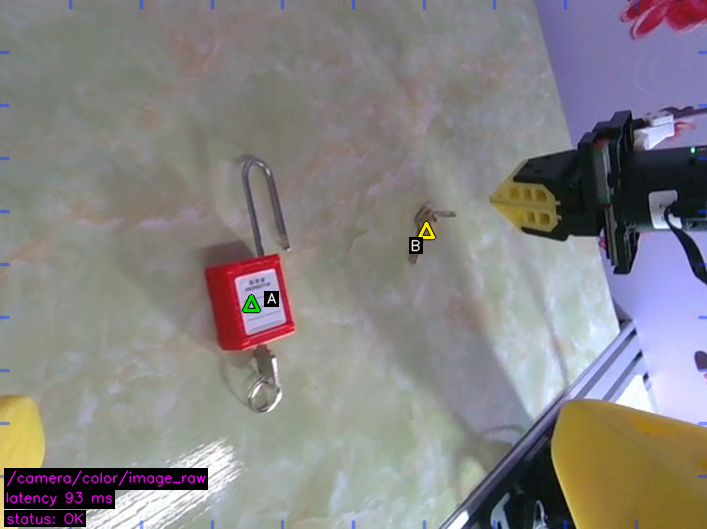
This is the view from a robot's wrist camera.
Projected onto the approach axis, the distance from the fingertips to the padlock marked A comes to 15.3 centimeters.
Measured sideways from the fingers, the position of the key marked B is 10.1 centimeters to the right.
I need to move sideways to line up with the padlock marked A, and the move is 2.5 centimeters to the left.
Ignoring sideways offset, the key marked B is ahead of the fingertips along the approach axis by 30.0 centimeters.
